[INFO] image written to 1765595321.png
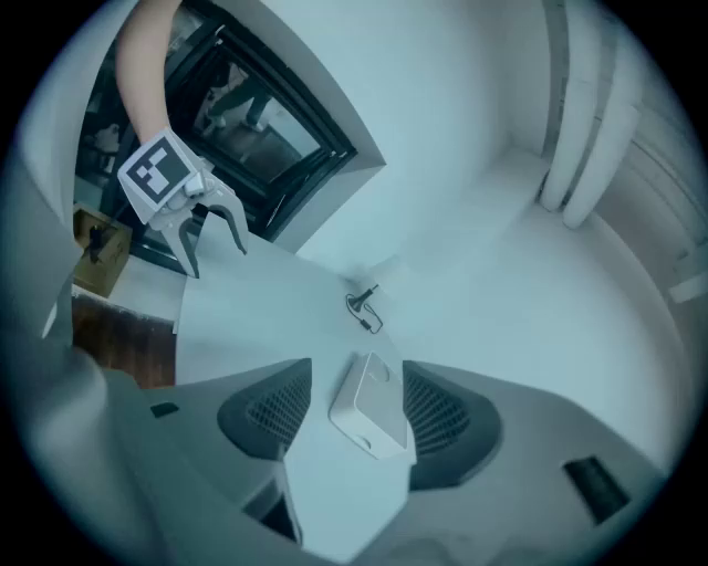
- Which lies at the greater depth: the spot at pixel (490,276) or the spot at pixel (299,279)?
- The spot at pixel (490,276).
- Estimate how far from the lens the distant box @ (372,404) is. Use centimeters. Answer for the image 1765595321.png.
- 34.5cm.
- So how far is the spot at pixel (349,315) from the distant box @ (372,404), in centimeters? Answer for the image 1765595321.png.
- 48.8cm.
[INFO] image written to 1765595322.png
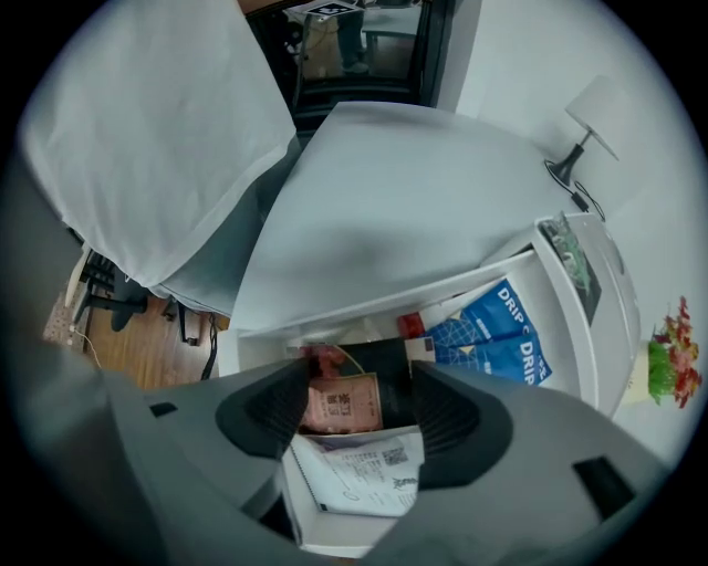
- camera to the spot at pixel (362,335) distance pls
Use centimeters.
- 10.9cm.
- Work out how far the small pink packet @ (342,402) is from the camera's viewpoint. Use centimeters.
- 9.0cm.
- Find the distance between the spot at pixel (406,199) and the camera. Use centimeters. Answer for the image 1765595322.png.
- 19.8cm.
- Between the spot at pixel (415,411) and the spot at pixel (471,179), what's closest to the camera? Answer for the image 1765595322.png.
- The spot at pixel (415,411).
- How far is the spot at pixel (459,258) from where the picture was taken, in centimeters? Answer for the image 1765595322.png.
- 16.3cm.
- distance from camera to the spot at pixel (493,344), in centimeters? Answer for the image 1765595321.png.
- 82.3cm.
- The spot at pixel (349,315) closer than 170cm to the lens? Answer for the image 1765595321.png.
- Yes.
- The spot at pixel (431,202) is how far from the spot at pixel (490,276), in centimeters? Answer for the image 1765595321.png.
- 63.2cm.
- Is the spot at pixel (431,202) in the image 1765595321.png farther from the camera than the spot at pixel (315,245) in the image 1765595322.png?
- Yes.
